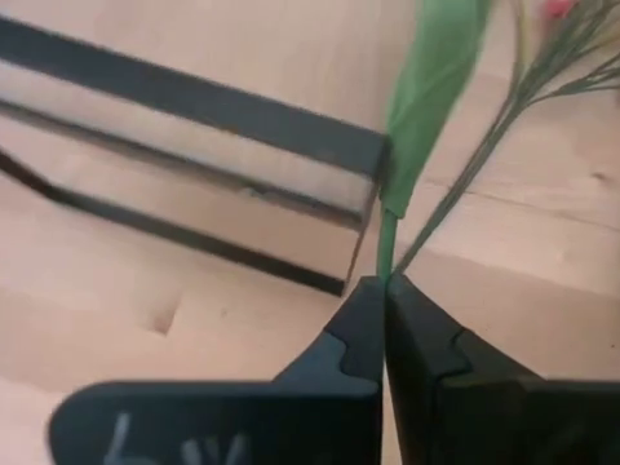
Question: Length of the straight line joining the point at column 124, row 87 and the point at column 93, row 177?
A) 18.1cm
B) 9.7cm
Answer: A

Question: Depth-wise, which is further back, the point at column 93, row 177 or the point at column 451, row 336?
A) the point at column 451, row 336
B) the point at column 93, row 177
Answer: B

Question: depth from camera for the point at column 541, row 180
A) 105.1cm
B) 42.2cm
C) 66.6cm
D) 26.8cm
Answer: D

Question: Which is closest to the camera between the point at column 488, row 45 and the point at column 605, row 287?
A) the point at column 605, row 287
B) the point at column 488, row 45
Answer: A

